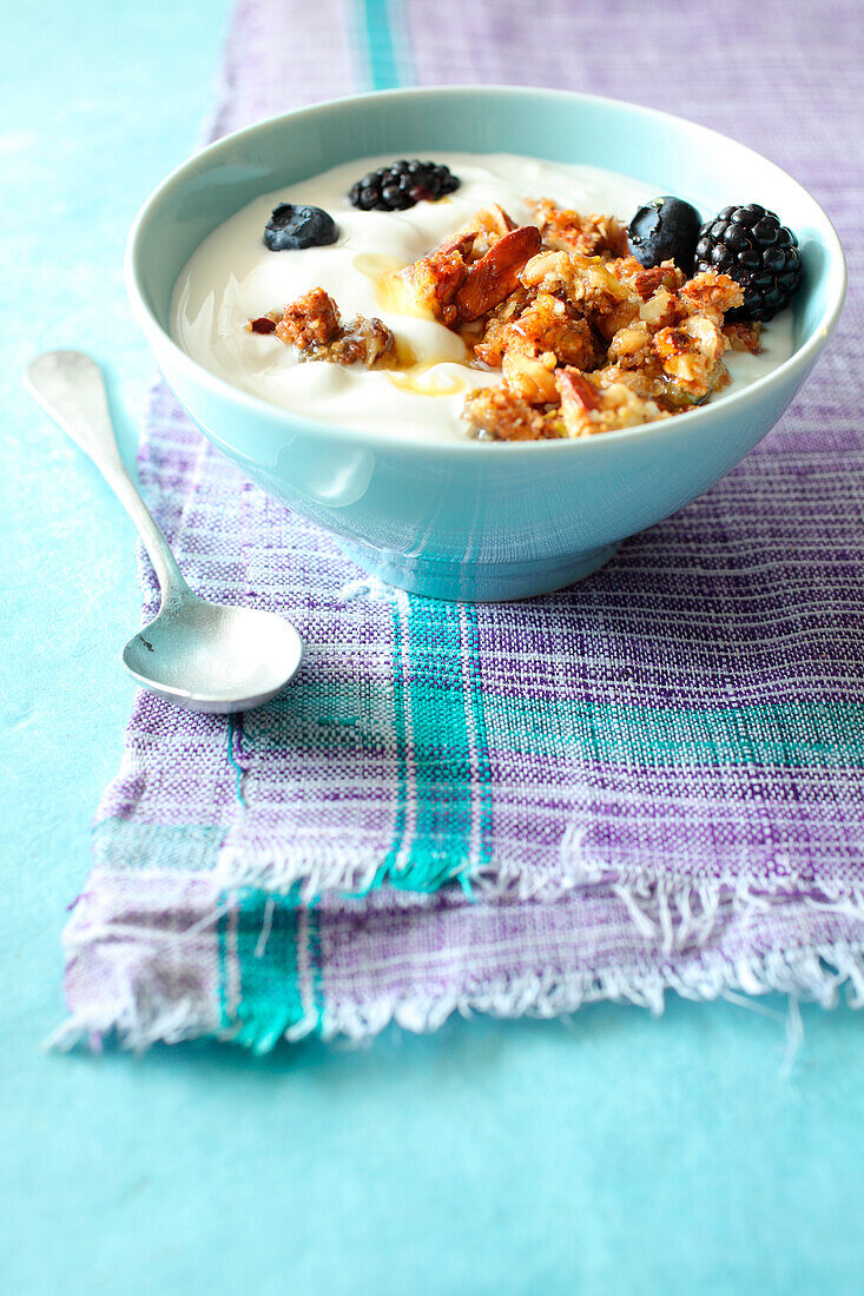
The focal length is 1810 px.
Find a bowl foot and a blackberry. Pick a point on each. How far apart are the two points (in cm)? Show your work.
Bowl foot: at (476, 573), depth ≈ 35.9 cm
Blackberry: at (751, 258), depth ≈ 36.9 cm
Gap across the image ≈ 8.6 cm
Depth gap = 36.9 - 35.9 = 1.0 cm
Total distance = sqrt(gap across the image^2 + depth gap^2) = sqrt(8.6^2 + 1.0^2) = 8.7 cm
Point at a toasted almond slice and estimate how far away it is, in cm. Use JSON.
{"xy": [498, 272], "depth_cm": 37.4}
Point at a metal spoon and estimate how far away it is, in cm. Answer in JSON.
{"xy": [183, 621], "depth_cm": 36.0}
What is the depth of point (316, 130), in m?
0.422
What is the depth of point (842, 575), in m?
0.383
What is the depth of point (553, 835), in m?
0.329
